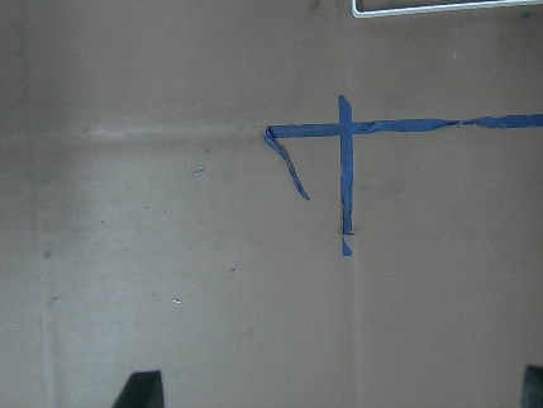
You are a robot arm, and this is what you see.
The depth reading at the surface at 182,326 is 48.7cm.
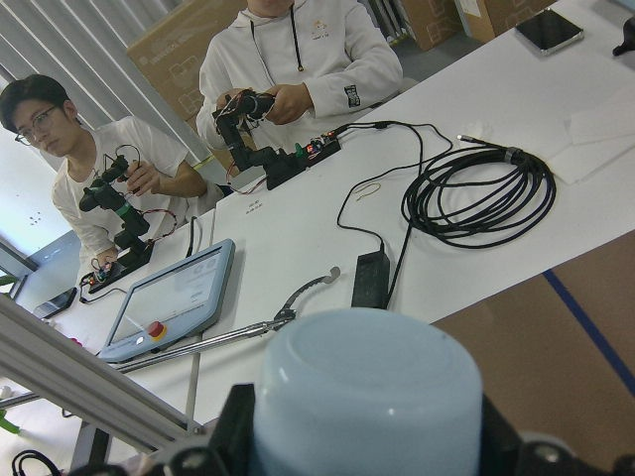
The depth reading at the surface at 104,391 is 48.4cm.
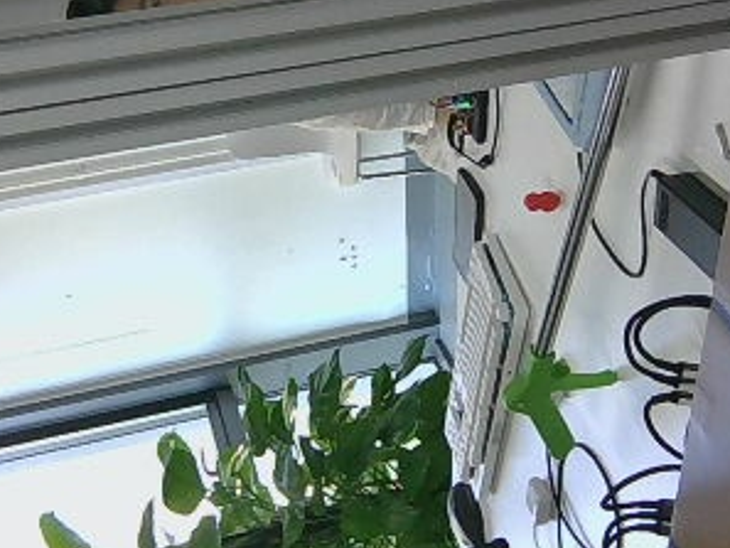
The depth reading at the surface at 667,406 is 98.0cm.
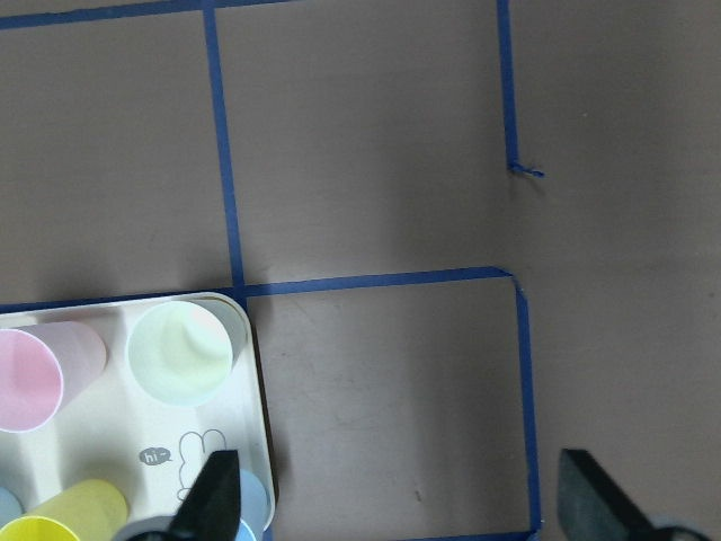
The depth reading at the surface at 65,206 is 44.5cm.
